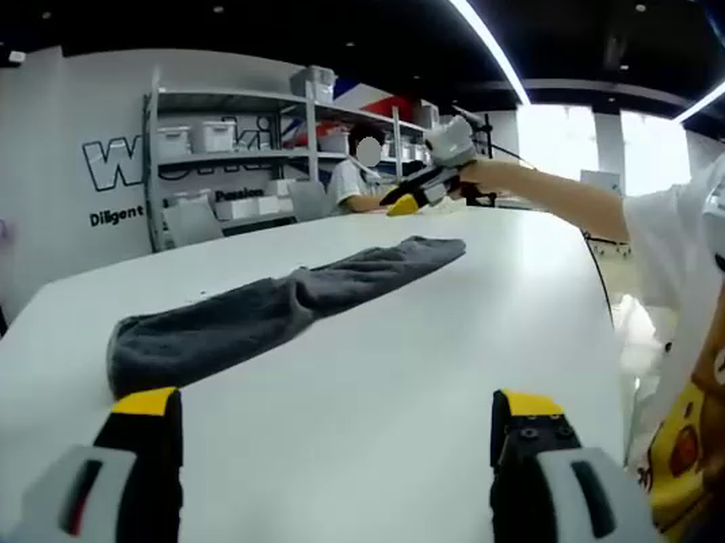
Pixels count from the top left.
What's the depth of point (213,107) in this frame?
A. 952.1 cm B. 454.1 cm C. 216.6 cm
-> C. 216.6 cm
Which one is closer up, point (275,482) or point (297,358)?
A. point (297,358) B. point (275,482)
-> B. point (275,482)
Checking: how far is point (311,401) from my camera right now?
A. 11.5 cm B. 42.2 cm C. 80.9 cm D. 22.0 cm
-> D. 22.0 cm
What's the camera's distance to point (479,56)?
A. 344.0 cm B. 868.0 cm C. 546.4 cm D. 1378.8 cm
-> A. 344.0 cm
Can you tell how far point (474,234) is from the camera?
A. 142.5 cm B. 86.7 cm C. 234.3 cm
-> B. 86.7 cm
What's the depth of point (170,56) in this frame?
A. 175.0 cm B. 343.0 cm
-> A. 175.0 cm
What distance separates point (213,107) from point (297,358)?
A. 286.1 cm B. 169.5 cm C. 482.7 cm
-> A. 286.1 cm
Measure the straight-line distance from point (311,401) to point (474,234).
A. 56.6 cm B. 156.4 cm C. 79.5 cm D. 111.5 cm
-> C. 79.5 cm
